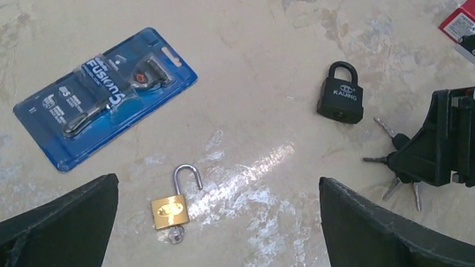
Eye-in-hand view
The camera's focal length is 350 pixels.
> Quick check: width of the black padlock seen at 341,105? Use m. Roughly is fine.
0.05 m
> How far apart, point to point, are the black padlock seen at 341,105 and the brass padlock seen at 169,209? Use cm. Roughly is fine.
24 cm
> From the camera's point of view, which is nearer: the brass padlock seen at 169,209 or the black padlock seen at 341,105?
The brass padlock
